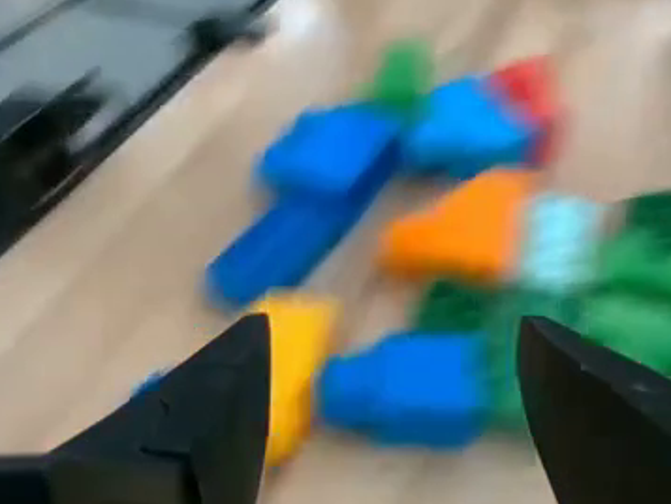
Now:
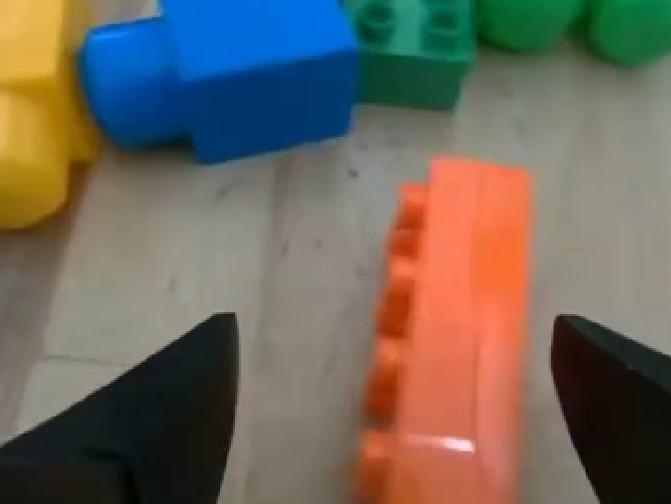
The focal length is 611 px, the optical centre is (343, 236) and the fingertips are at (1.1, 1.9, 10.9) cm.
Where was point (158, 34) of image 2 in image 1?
[369, 370]
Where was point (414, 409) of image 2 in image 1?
out of view
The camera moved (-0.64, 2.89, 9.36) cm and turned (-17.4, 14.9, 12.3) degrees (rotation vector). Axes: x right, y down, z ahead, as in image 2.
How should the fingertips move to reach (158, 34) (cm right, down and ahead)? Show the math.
Match in image 1: (369, 370)
Lens distortion: small
Corrected for the turn = (369, 370) rotated by (17.4, -14.9, -12.3) degrees = (217, 192)
Disparity in y = 192 − 34 = 158 px
Pixels from centre = 192 − 236 = -44 px
Depth = (focal length × move down − pixels from centre × move ahead) ÷ disparity = (611 × 2.89 − (-44) × 9.36) ÷ 158 = (1765.79 − (-411.84)) ÷ 158 = 2177.63 ÷ 158 = 13.8 cm
Right of the camera = (x − centre x) × depth ÷ focal length = (158 − 343) × 13.8 ÷ 611 = -4.2 cm
Down from the camera = (y − centre y) × depth ÷ focal length = (34 − 236) × 13.8 ÷ 611 = -4.6 cm
Offset = (right, down, depth) − fingertips = (-4.2, -4.6, 13.8) − (1.1, 1.9, 10.9) = (-5.3, -6.5, 2.9) cm
Is that point where the fingertips would close? no
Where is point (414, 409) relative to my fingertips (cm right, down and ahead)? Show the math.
Match in image 1: out of view, so can't triangulate
Depth by eye ≈ 10.2 cm
Right of the camera = (x − centre x) × depth ÷ focal length = (414 − 343) × 10.2 ÷ 611 = 1.2 cm
Down from the camera = (y − centre y) × depth ÷ focal length = (409 − 236) × 10.2 ÷ 611 = 2.9 cm
Offset = (right, down, depth) − fingertips = (1.2, 2.9, 10.2) − (1.1, 1.9, 10.9) = (0.1, 1.0, -0.7) cm
Is that point where the fingertips would close? yes
